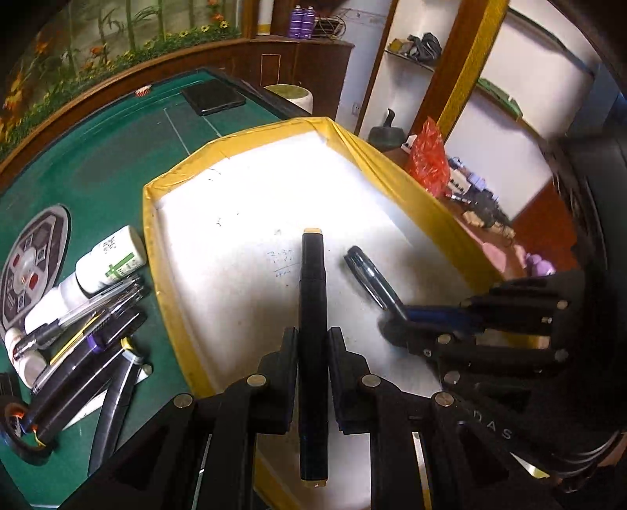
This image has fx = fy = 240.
Camera-to-point at column 464, row 138 range, in mm? A rough figure will do.
=> roughly 809 mm
What is the distance between the camera and the point at column 459, row 214, in mm? A rough figure will do.
=> roughly 811 mm
Depth estimate for the point at column 341, row 455, please. Use mm. A rough figure will do.
=> roughly 113 mm
Roughly how far is the point at column 376, row 174 from the point at column 493, row 142 in the actual scene, in mm? A rough figure will do.
=> roughly 1023 mm
